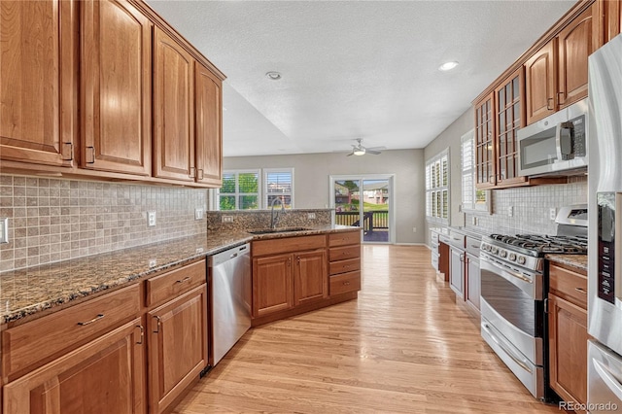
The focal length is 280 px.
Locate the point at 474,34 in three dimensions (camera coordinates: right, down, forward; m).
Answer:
(1.35, -1.42, 2.31)

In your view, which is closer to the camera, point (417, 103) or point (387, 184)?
point (417, 103)

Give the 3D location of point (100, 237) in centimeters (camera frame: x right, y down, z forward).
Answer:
(-136, 20, 180)

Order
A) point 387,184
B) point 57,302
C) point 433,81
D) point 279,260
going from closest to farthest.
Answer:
point 57,302 < point 279,260 < point 433,81 < point 387,184

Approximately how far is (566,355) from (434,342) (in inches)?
38.3

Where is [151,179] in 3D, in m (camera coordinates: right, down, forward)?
(-1.03, -0.18, 1.80)

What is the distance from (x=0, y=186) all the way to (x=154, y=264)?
0.76 meters

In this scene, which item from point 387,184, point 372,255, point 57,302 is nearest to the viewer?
point 57,302

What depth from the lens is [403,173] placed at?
7695mm

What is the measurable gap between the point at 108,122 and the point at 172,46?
0.85 metres

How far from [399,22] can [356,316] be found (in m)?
2.70

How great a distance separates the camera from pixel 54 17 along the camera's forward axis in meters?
1.23

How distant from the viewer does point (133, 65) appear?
64.9 inches

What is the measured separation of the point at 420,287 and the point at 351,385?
7.77 ft

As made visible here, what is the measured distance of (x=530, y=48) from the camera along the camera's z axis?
2277 mm

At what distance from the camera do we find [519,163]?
2389 millimetres

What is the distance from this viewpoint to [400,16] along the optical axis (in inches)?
81.7

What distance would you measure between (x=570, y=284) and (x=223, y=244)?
7.21 ft

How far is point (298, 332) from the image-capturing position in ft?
8.48

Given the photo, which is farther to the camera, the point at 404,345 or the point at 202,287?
the point at 404,345

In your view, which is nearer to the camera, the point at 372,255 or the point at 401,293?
the point at 401,293

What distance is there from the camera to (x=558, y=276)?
1599mm

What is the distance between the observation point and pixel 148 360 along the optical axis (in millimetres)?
1383
